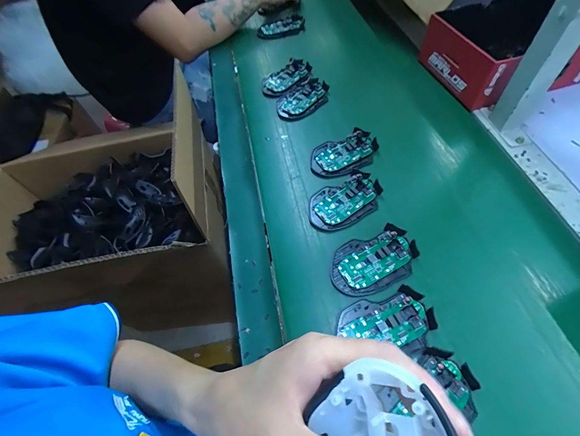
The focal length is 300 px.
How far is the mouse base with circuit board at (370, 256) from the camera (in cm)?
38.5
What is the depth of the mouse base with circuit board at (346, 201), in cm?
43.9
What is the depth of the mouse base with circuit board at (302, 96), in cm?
57.5
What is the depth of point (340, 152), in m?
0.480
